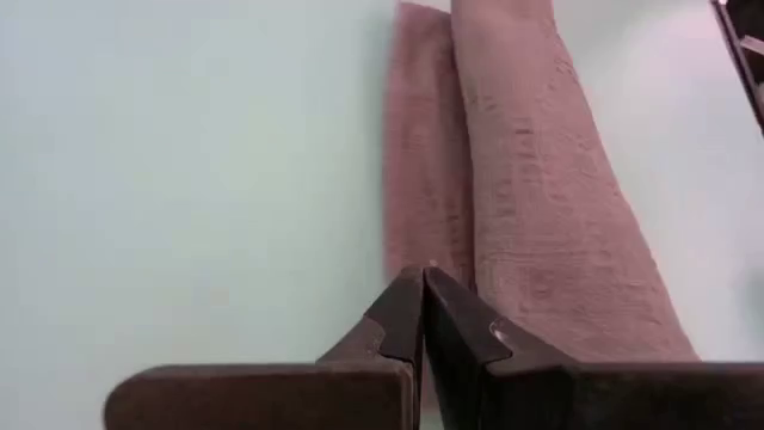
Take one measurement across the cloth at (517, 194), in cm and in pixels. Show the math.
True size: about 10.5 cm
Edge pixels: (386, 249), (606, 158)
Apparent size = sqrt((606 - 386)^2 + (249 - 158)^2) = 238 px
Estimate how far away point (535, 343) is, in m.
0.064
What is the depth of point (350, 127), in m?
0.203
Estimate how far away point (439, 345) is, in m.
0.083
